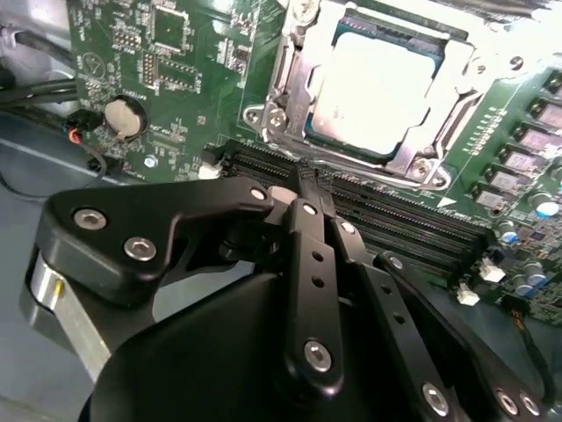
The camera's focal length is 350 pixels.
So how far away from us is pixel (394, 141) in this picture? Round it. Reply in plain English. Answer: About 15 centimeters.
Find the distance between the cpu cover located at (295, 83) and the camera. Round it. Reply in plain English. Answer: About 15 centimeters from the camera.
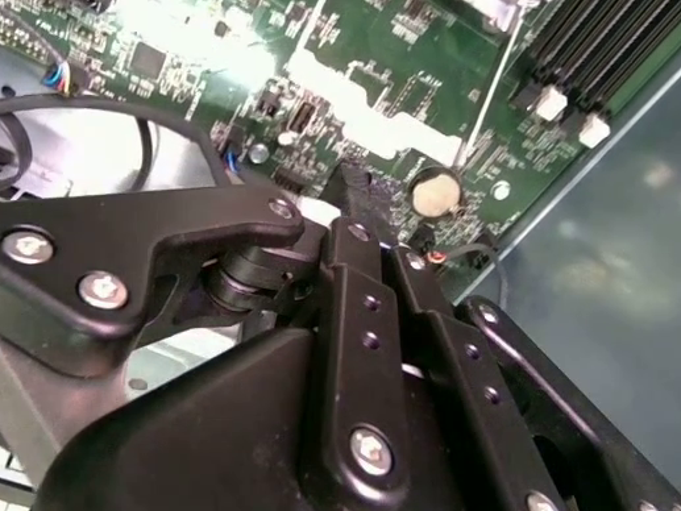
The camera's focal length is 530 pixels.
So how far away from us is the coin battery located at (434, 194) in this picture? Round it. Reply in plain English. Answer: About 21 centimeters.
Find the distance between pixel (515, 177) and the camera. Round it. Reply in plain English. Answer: About 22 centimeters from the camera.
